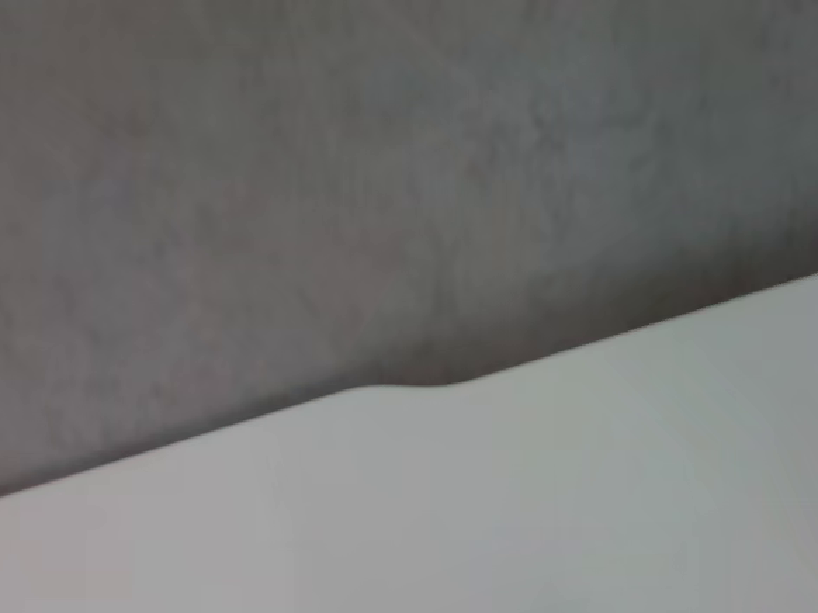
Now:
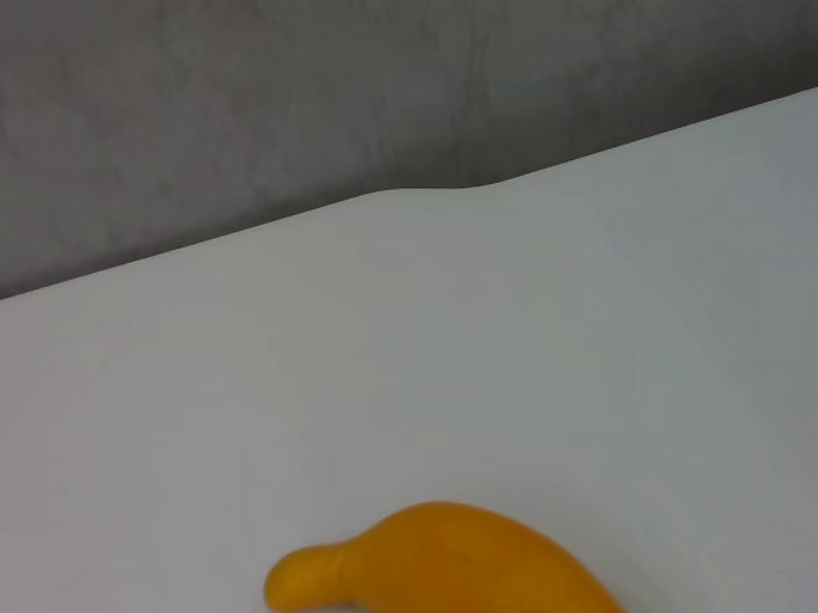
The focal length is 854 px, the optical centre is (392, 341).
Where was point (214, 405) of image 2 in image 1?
[199, 611]
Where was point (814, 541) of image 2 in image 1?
out of view
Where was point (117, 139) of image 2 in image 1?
[114, 350]
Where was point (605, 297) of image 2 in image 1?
[562, 497]
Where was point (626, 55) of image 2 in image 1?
[575, 258]
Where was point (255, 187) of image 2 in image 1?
[240, 384]
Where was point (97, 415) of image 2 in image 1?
out of view
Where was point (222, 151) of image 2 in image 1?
[210, 355]
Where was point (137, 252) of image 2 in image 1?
[128, 447]
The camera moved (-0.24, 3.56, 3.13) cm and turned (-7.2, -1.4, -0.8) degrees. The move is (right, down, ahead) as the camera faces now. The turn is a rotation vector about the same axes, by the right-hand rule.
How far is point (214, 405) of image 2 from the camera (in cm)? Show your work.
Match in image 1: (199, 611)
Lens distortion: small
Corrected for the turn = (199, 611) rotated by (7.2, 1.4, 0.8) degrees = (223, 493)
Disparity in y = 493 - 405 = 88 px
Pixels from centre = 493 - 341 = 152 px
Depth = (focal length * move down - pixels from centre * move ahead) / disparity = (854 * 3.56 - 152 * 3.13) / 88 = (3040.24 - 475.76) / 88 = 2564.48 / 88 = 29.1 cm
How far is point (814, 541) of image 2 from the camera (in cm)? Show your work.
Match in image 1: out of view, so can't triangulate
Estimated depth ≈ 23.5 cm
